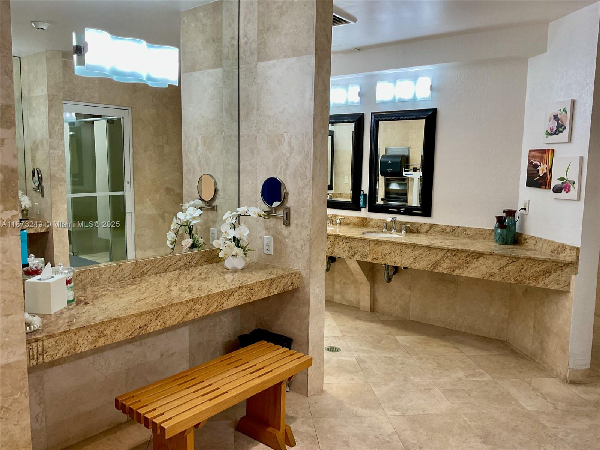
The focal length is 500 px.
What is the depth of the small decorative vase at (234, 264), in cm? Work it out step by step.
Opposite edges: (223, 263), (246, 263)
True size ≈ 14.4 cm
Size in the image = 246 − 223 = 23 px
Depth = focal length × true size ÷ size in the image = 500 × 14.4 ÷ 23 = 313.0 cm
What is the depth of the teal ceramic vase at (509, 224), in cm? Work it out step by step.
Opposite edges: (509, 209), (509, 244)
True size ≈ 29.3 cm
Size in the image = 244 − 209 = 35 px
Depth = focal length × true size ÷ size in the image = 500 × 29.3 ÷ 35 = 418.6 cm
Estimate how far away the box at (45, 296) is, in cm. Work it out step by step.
Opposite edges: (24, 294), (67, 294)
True size ≈ 19.4 cm
Size in the image = 67 − 24 = 43 px
Depth = focal length × true size ÷ size in the image = 500 × 19.4 ÷ 43 = 225.6 cm
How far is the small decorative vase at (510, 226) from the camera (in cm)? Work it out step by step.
Opposite edges: (509, 209), (509, 244)
True size ≈ 29.2 cm
Size in the image = 244 − 209 = 35 px
Depth = focal length × true size ÷ size in the image = 500 × 29.2 ÷ 35 = 417.1 cm
